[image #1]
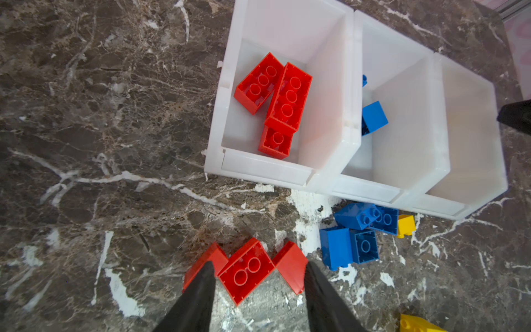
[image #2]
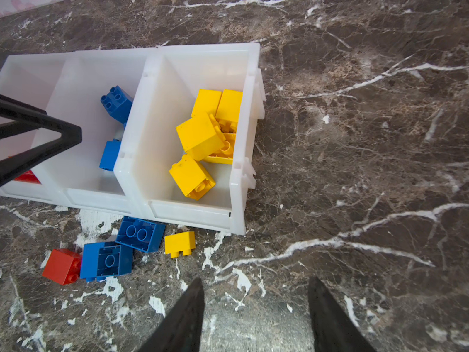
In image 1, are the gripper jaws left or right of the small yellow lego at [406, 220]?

left

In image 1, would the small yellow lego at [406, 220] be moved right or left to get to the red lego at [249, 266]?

left

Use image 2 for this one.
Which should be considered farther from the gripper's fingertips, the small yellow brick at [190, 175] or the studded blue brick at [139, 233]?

the studded blue brick

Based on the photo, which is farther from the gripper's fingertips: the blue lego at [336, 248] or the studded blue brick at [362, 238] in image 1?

the studded blue brick

